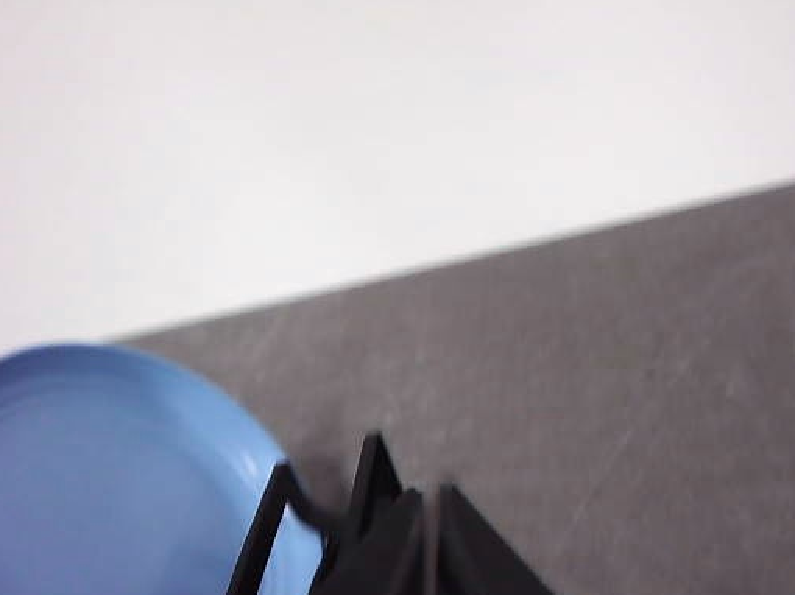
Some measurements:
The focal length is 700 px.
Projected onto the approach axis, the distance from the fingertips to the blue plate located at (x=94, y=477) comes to 190 mm.
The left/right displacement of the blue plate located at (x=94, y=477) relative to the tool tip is 161 mm left.
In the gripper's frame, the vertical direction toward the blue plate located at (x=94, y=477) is down.
